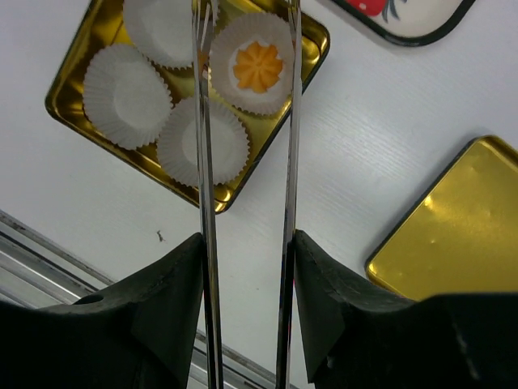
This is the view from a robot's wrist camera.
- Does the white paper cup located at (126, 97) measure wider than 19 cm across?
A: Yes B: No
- B: No
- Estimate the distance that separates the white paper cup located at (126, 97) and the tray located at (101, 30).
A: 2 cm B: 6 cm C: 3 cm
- B: 6 cm
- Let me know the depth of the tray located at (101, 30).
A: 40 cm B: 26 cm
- B: 26 cm
